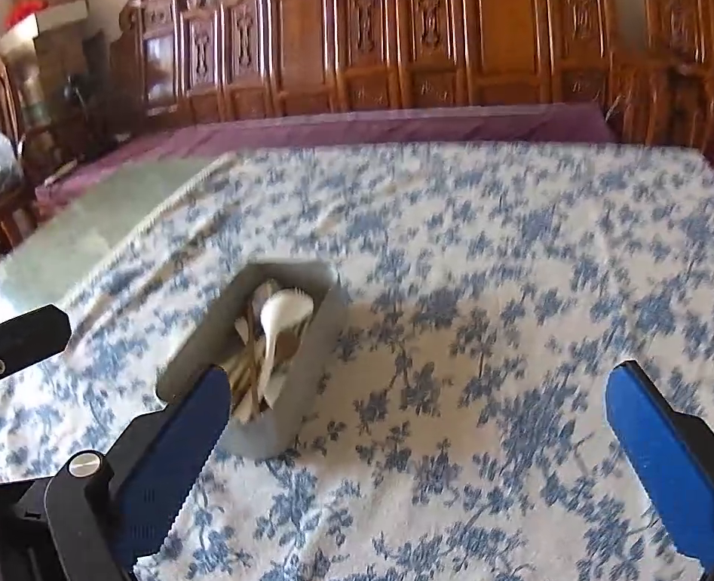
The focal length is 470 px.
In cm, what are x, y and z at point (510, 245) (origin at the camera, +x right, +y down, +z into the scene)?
(18.6, -5.3, 54.2)

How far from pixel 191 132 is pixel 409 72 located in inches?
34.19

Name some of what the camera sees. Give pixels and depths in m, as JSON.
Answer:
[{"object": "tin", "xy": [316, 333], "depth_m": 0.416}, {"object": "cloth", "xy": [534, 296], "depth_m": 0.464}]

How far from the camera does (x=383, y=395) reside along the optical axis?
402 millimetres

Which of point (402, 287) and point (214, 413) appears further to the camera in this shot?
point (402, 287)

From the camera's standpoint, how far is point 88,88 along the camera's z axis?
1679 mm

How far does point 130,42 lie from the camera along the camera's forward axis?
1.700 meters

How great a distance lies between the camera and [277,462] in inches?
14.30

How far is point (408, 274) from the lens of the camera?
0.532 meters

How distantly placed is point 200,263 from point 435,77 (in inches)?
41.64

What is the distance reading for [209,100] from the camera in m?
1.671

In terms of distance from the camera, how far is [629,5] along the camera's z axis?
3.491ft

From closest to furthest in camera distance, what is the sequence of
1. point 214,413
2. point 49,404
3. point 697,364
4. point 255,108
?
point 214,413 → point 697,364 → point 49,404 → point 255,108

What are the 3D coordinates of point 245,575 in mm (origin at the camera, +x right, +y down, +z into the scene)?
(-86, 207, 285)

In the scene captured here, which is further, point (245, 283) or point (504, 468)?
point (245, 283)

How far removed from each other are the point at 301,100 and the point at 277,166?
79.2 centimetres

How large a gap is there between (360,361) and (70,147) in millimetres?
1867

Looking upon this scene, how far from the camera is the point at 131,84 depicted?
178.3 centimetres
